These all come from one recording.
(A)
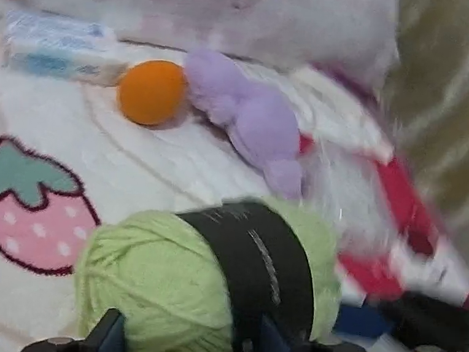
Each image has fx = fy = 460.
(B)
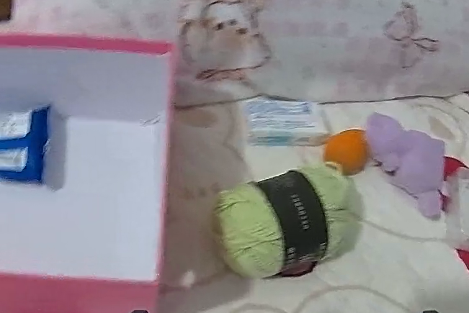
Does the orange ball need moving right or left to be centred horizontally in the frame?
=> Left
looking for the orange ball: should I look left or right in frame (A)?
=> Left
